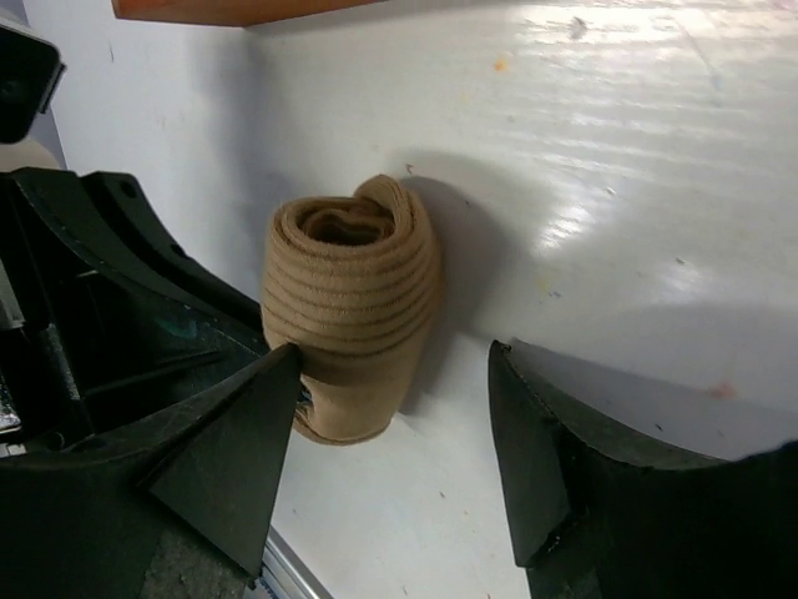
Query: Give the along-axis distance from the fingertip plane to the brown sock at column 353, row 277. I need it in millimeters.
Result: 8 millimeters
